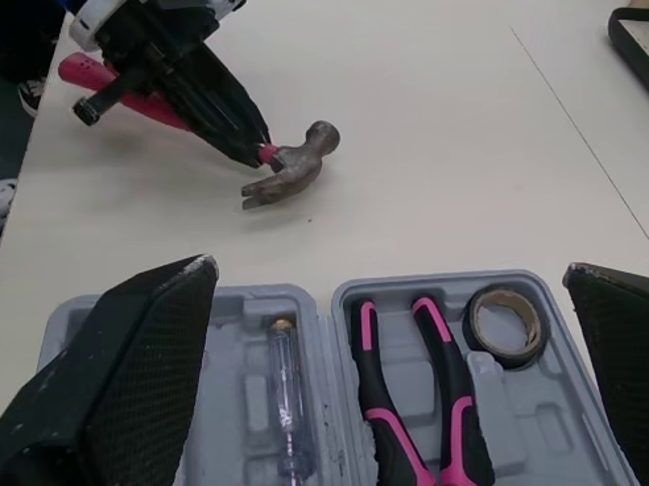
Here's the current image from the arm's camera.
- camera range to the tape roll at column 509, row 324: 264 millimetres
- camera range to the pink-handled pliers at column 458, row 414: 223 millimetres
- camera range to point column 559, row 427: 232 millimetres
- camera range to point column 623, row 196: 347 millimetres
- camera range to point column 607, row 149: 379 millimetres
